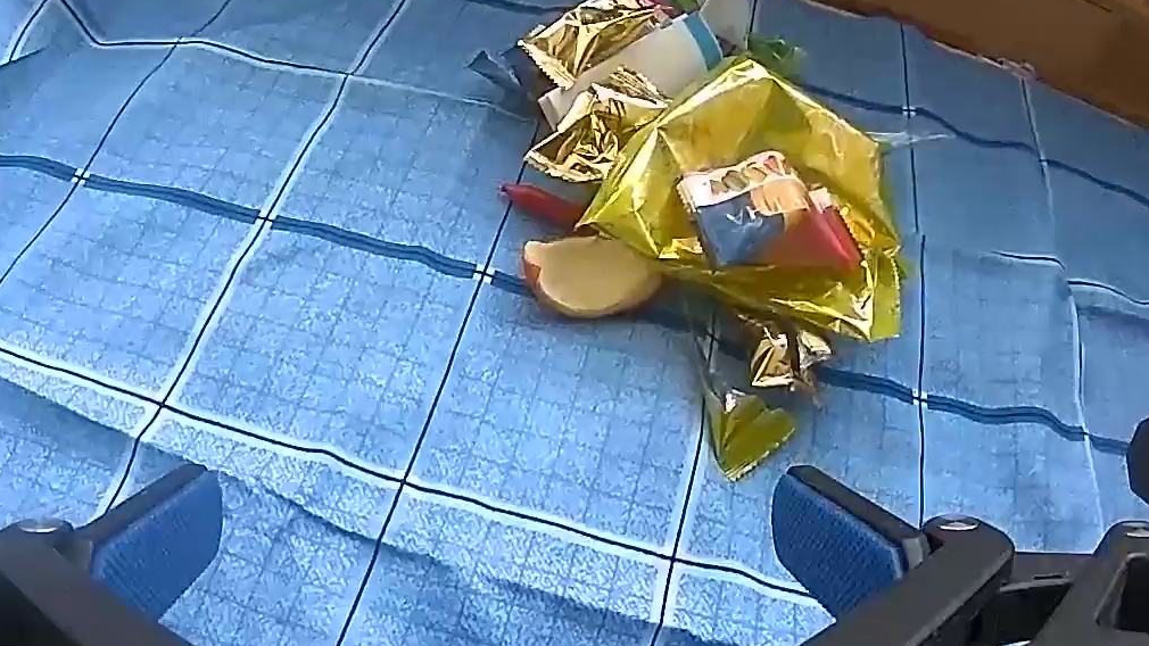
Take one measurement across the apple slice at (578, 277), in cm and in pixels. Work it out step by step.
True size ~ 6.2 cm
Endpoints: (525, 277), (663, 277)
Size in pixels = 663 - 525 = 138 px
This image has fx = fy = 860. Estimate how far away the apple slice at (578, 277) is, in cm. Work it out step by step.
Depth = focal length * true size / size in pixels = 860 * 6.2 / 138 = 38.6 cm
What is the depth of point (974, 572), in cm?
7.5
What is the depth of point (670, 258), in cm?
36.0
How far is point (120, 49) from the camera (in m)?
0.466
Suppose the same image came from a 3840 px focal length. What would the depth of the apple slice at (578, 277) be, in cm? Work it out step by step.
Depth = focal length * true size / size in pixels = 3840 * 6.2 / 138 = 172.5 cm
